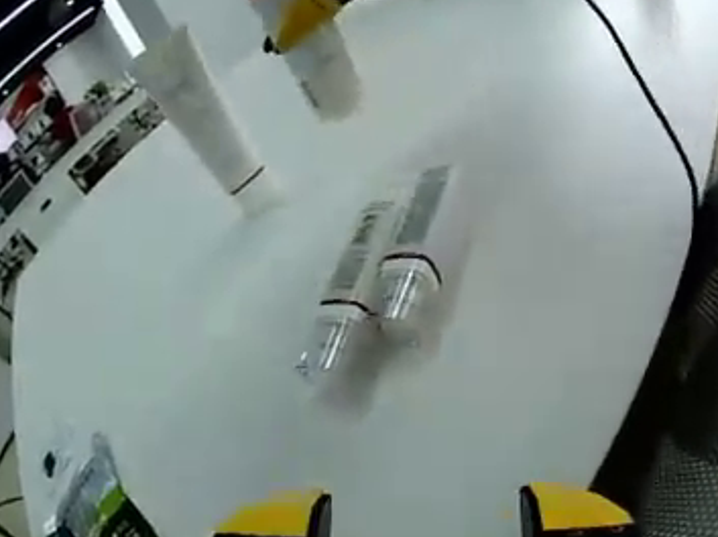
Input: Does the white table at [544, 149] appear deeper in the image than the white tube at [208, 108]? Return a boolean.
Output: False
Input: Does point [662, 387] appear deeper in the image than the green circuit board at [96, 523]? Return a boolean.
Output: False
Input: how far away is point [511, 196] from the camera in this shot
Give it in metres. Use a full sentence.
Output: Point [511, 196] sits 0.258 m from the camera.
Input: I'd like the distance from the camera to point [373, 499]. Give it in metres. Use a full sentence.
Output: Point [373, 499] appears at a camera distance of 0.166 m.
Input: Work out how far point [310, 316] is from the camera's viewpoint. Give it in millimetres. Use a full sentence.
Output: Point [310, 316] sits 261 mm from the camera.
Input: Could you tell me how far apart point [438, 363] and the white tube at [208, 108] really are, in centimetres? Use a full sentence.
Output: Going straight from point [438, 363] to the white tube at [208, 108] covers 27.8 cm.
